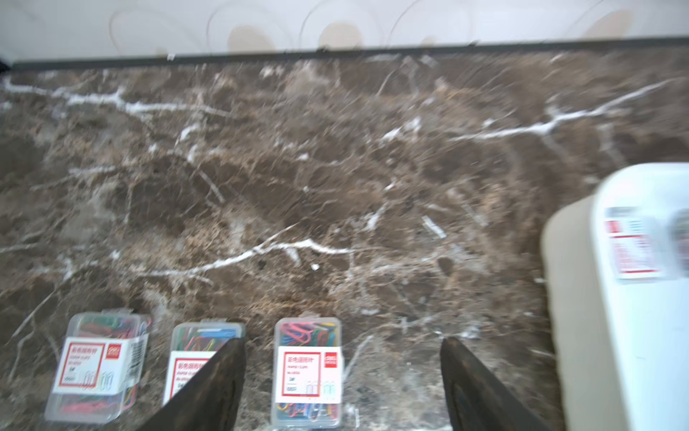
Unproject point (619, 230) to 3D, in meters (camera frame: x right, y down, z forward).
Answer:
(0.234, 0.012, 0.202)

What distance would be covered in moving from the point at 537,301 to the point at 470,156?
140mm

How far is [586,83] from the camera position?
0.270 metres

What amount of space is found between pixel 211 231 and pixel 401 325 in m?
0.193

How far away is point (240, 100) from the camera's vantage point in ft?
0.872

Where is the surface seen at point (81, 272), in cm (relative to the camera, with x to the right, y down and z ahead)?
(-24.1, 5.0, 22.3)

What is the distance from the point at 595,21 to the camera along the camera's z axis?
29.4 cm

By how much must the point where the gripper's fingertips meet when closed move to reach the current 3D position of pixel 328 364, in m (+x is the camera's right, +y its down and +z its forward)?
(-0.010, 0.055, 0.087)

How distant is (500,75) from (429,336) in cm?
27.5

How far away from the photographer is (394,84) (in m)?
0.271

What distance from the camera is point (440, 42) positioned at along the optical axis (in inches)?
12.14

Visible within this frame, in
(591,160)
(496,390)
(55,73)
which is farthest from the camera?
(55,73)

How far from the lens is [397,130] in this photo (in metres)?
0.257

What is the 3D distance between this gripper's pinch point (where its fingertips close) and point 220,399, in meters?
0.043

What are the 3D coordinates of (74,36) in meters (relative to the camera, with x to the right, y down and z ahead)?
(-0.309, -0.194, 0.279)

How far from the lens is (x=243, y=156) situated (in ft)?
0.819

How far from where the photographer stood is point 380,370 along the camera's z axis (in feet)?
0.667

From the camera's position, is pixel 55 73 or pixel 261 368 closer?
pixel 261 368

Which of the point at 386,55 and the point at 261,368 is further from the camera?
the point at 386,55

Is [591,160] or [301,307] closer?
[301,307]

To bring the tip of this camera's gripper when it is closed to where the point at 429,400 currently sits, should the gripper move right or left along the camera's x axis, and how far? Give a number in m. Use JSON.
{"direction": "right", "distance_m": 0.072}

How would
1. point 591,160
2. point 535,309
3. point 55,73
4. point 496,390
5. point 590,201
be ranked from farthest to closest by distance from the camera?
point 55,73 → point 591,160 → point 535,309 → point 590,201 → point 496,390

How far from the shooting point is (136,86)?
0.888 feet

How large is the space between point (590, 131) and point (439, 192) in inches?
7.02

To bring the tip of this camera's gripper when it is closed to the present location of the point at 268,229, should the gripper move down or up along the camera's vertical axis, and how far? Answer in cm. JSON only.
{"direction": "up", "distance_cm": 3.7}

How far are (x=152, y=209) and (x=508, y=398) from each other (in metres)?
0.292

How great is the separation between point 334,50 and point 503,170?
23.6 centimetres
